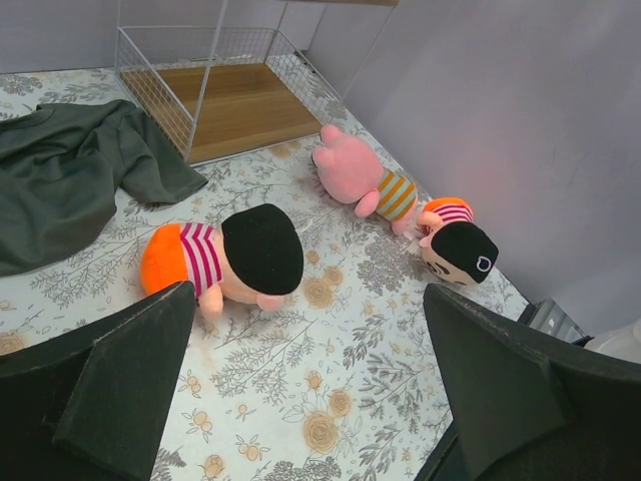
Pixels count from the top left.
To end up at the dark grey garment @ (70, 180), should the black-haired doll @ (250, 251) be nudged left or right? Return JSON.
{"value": "left"}
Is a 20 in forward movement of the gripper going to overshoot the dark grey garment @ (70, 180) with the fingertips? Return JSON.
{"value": true}
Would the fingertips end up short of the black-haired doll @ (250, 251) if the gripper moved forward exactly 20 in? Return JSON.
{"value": false}
